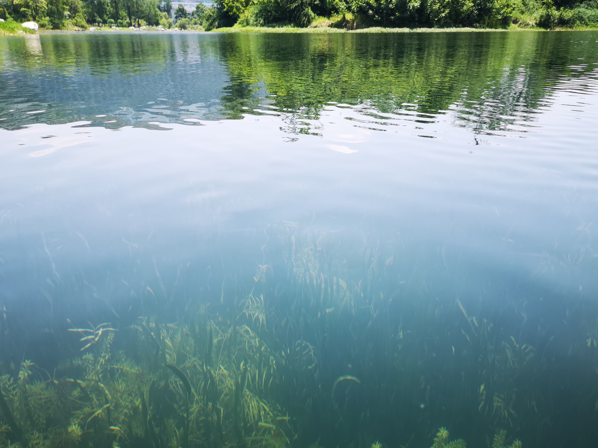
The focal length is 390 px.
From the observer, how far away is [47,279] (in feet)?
11.0

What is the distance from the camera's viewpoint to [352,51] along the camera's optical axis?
2336 centimetres

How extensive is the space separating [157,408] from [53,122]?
7815 mm

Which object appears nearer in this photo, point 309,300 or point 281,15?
point 309,300

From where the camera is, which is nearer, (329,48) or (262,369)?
(262,369)

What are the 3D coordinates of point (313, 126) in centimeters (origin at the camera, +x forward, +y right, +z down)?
(760, 30, -189)

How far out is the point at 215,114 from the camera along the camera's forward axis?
28.8 ft

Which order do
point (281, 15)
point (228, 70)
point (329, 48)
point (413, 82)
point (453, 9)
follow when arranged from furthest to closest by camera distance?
point (281, 15), point (453, 9), point (329, 48), point (228, 70), point (413, 82)

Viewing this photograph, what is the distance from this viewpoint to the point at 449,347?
8.34 ft

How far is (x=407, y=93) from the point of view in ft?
34.9

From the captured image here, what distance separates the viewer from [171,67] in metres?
16.7

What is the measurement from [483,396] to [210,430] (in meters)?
1.55

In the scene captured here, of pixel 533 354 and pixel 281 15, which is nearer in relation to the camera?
pixel 533 354

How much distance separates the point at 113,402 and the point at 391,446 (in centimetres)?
155

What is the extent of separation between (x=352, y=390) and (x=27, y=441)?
5.64 feet

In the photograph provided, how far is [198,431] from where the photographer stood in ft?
6.83

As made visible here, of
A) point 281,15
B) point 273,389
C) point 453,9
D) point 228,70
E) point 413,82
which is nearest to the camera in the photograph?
point 273,389

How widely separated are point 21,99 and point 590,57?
24106mm

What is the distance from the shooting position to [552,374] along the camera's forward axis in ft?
7.60

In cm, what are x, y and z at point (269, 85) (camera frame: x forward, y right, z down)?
(1228, -90, -433)

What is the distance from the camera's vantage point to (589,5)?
58.3 meters

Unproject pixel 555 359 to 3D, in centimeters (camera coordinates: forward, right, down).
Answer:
(242, 163, 86)

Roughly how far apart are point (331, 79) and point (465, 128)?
692 cm
